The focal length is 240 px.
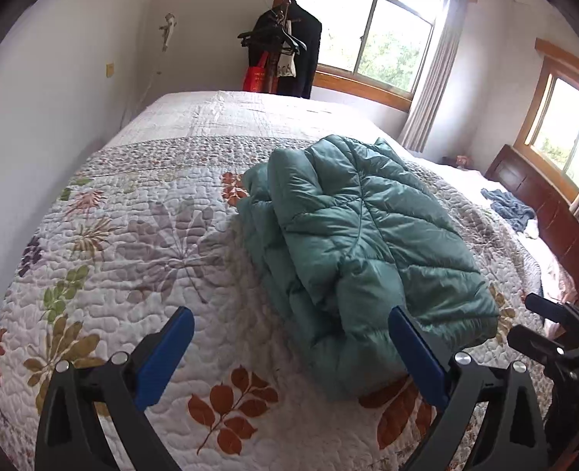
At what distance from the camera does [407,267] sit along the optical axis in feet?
0.533

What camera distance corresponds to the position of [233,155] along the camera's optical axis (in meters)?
0.466

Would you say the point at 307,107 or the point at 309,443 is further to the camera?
the point at 307,107

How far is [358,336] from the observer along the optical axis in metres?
0.120

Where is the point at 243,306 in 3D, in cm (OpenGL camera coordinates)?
(-4.7, -7.2, -23.2)

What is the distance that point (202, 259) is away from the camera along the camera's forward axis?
0.876ft

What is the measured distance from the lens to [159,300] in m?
0.219

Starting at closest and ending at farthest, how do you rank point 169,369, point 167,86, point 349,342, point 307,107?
point 169,369
point 349,342
point 307,107
point 167,86

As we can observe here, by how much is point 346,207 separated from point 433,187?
50.6 centimetres

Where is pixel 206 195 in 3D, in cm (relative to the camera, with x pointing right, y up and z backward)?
(-13.0, 6.3, -35.6)

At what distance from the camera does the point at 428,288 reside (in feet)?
0.510

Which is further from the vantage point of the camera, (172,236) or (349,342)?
(172,236)

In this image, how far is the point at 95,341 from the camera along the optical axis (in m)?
0.166

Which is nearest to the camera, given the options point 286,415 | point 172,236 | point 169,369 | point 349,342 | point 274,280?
point 169,369

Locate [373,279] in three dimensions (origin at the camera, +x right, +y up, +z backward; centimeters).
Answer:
(5.0, -2.6, -13.5)

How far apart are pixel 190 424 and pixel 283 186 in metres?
0.220

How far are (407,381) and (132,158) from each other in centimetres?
60.5

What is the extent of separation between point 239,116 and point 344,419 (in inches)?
30.76

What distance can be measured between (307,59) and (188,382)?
1.760 m

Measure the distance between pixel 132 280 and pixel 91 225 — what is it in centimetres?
14.6

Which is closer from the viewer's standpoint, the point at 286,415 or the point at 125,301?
the point at 286,415

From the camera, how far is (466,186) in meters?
1.579

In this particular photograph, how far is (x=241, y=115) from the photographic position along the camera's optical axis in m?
0.695
